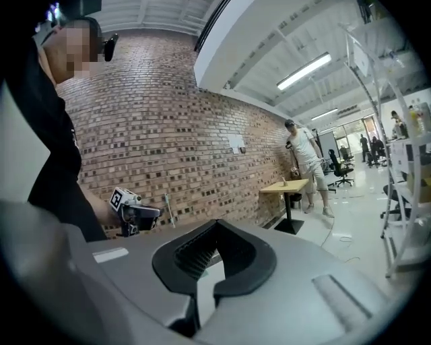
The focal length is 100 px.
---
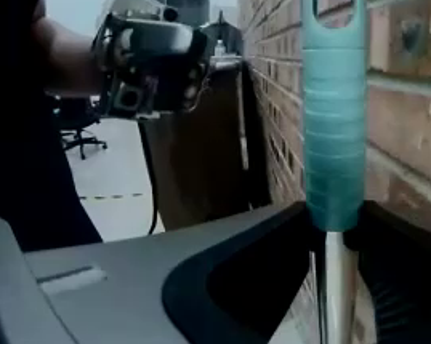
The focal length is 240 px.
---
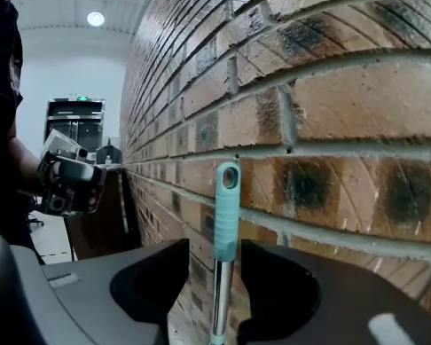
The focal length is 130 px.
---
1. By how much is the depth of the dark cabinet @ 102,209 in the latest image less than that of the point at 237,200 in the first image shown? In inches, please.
26
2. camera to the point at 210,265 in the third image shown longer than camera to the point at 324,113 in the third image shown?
yes
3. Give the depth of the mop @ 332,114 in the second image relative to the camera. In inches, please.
3
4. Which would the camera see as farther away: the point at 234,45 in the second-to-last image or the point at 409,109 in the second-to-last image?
point at 234,45 in the second-to-last image
